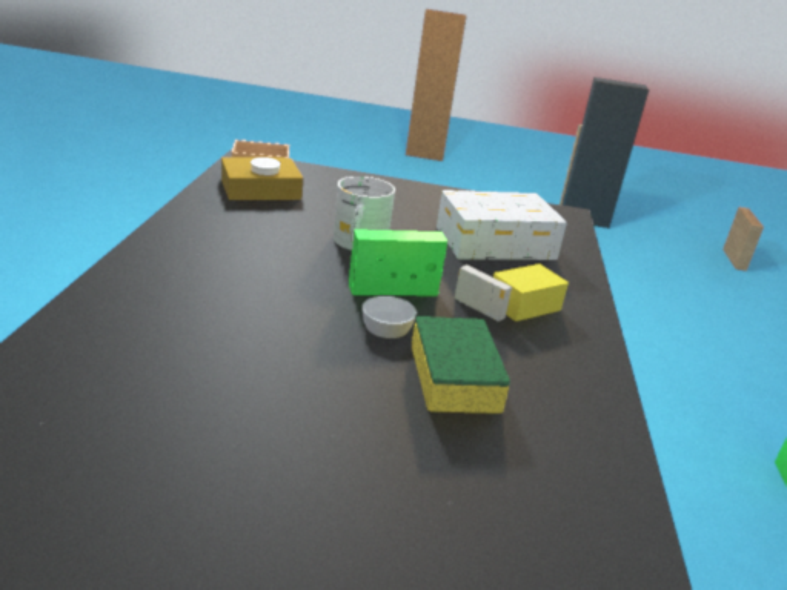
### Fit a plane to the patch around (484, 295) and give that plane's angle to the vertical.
0°

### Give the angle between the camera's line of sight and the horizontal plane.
28°

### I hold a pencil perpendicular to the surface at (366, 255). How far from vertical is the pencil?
90°

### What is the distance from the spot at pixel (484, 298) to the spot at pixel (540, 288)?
6.2 centimetres

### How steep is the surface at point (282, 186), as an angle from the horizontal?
89°

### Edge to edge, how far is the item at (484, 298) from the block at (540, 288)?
0.8 centimetres

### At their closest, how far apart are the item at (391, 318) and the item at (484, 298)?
8.2 centimetres

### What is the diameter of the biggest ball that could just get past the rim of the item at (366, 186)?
6.8 centimetres

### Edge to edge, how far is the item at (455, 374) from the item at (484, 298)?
6.8 centimetres

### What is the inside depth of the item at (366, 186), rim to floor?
6.5 centimetres

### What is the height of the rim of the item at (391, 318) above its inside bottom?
1.5 centimetres

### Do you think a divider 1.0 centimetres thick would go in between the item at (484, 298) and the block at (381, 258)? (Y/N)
Y

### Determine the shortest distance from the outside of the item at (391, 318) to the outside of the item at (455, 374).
1.4 centimetres

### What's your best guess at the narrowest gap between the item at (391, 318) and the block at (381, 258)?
3.9 centimetres

